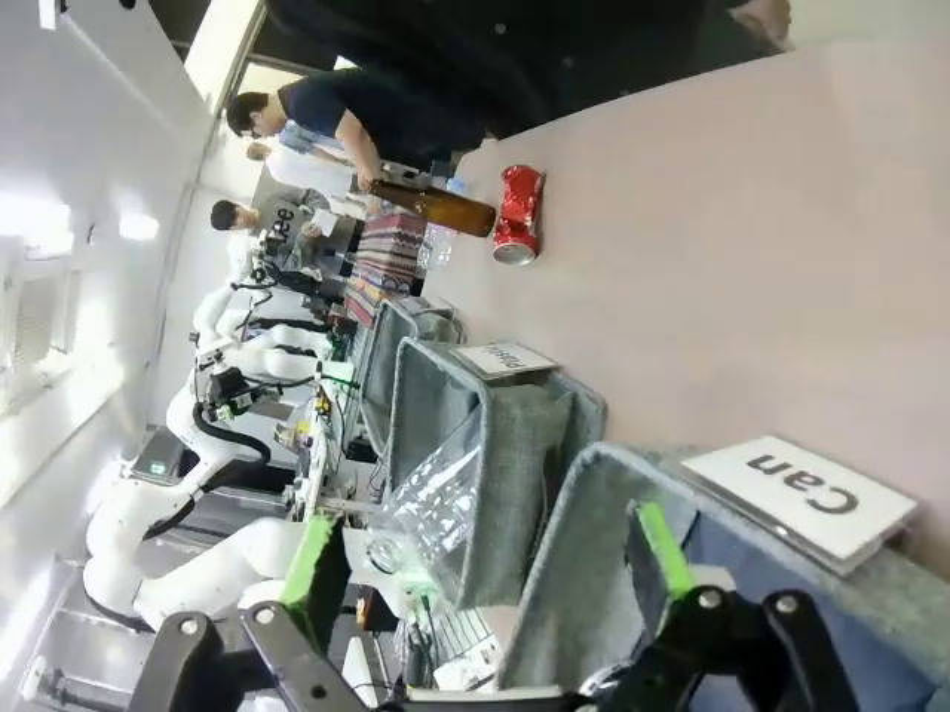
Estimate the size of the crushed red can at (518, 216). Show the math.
Actual size ≈ 12.4 cm
Opposite edges: (514, 264), (523, 167)
Apparent size = √((523 − 514)² + (264 − 167)²) = 97 px
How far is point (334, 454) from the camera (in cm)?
261.4
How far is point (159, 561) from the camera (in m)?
3.981
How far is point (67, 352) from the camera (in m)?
2.848
